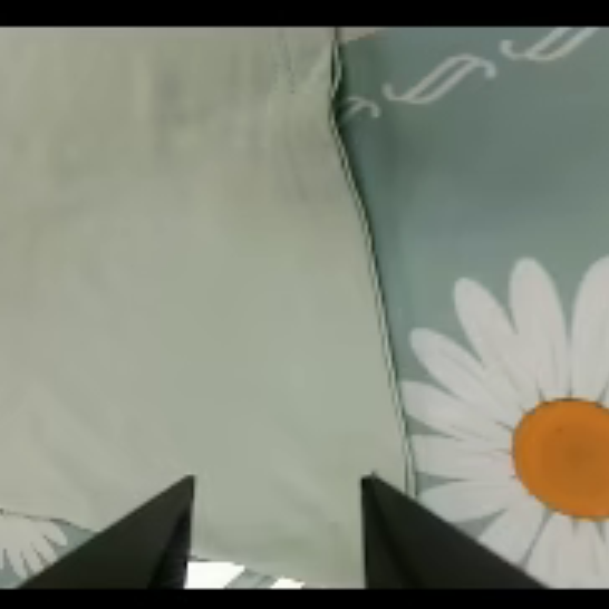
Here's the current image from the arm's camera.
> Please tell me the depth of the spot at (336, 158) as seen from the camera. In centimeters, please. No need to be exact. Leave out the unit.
24
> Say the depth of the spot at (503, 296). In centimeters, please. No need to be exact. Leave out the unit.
22
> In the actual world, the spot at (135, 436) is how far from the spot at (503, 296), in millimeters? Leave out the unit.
172
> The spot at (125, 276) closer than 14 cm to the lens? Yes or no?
No.
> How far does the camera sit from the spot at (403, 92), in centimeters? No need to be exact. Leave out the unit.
23
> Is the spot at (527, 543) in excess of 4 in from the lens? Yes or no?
Yes.
